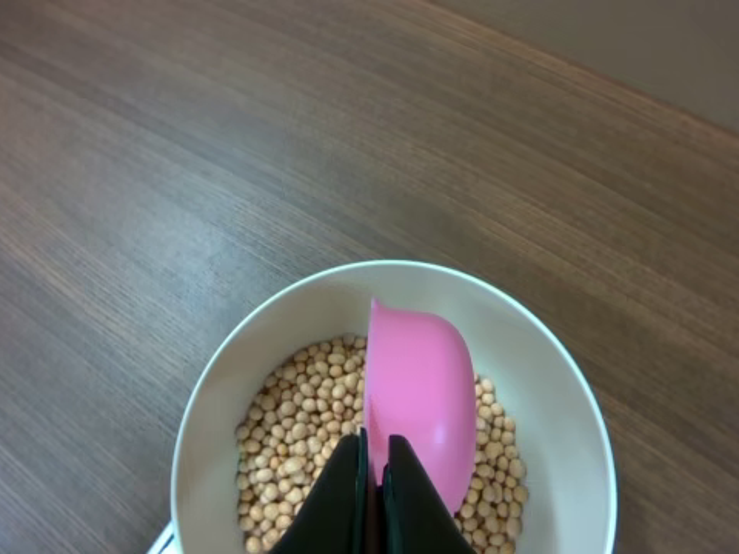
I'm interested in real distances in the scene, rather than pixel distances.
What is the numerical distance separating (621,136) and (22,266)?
444 mm

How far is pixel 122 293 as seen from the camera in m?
0.338

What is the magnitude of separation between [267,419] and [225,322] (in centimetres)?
10.7

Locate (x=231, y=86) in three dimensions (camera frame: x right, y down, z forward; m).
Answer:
(-0.112, -0.156, 0.409)

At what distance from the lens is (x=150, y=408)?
30.5 cm

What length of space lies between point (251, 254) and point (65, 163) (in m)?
0.174

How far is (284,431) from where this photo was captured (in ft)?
0.766

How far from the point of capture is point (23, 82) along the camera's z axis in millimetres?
422

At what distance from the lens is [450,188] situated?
1.177 ft

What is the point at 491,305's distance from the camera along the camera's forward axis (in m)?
0.218

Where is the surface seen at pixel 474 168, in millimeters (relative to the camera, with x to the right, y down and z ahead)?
(77, -79, 365)

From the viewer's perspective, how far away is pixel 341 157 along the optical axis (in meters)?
0.374

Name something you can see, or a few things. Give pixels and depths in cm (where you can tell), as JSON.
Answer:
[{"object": "pink scoop", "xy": [421, 394]}, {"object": "bowl", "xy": [562, 403], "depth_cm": 20.7}]

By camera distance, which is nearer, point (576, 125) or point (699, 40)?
point (576, 125)

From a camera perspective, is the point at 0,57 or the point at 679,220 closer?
the point at 679,220

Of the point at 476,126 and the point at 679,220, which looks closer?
the point at 679,220

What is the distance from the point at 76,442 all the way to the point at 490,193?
0.312 m

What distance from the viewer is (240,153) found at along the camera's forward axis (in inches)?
15.00
